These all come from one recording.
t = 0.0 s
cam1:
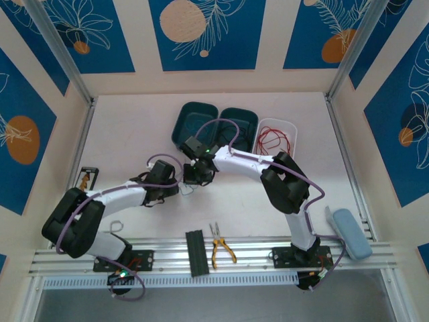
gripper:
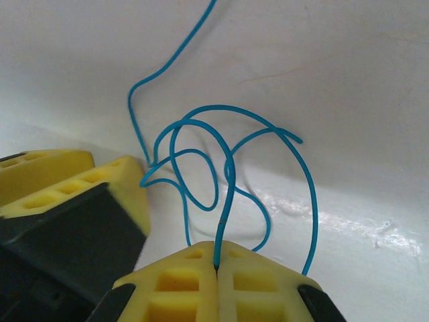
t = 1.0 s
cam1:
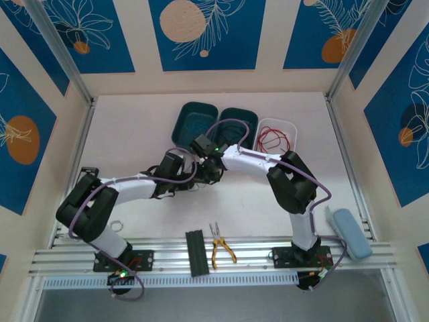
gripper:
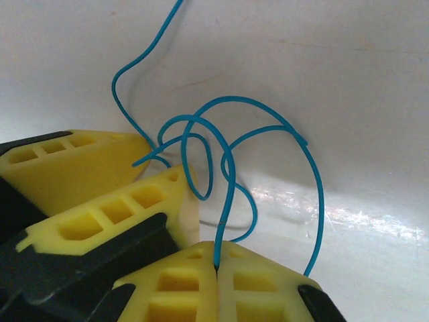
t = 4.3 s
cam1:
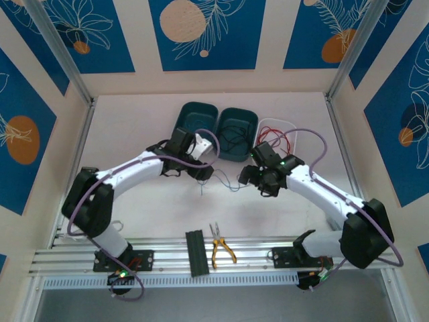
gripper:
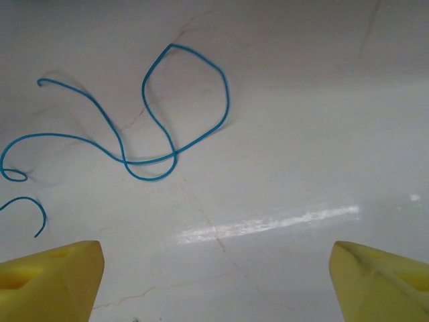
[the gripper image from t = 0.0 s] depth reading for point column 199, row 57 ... 11.4 centimetres.
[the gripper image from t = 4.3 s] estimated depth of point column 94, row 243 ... 9.0 centimetres.
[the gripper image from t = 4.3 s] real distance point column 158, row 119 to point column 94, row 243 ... 10.7 centimetres.
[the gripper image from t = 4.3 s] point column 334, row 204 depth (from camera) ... 16.1 centimetres.
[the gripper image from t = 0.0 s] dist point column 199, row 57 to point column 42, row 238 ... 9.2 centimetres.
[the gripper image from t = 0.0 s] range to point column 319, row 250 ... 12.1 centimetres.
